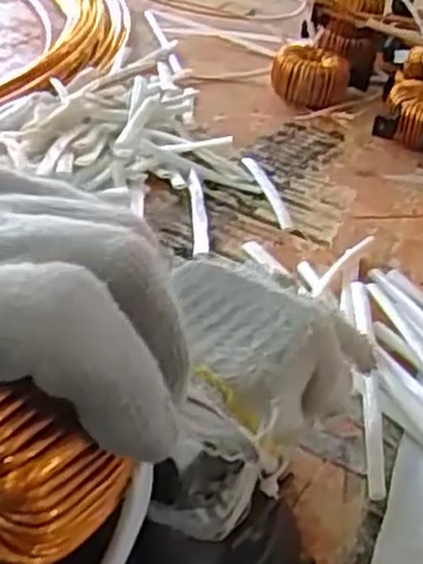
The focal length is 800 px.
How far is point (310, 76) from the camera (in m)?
0.75
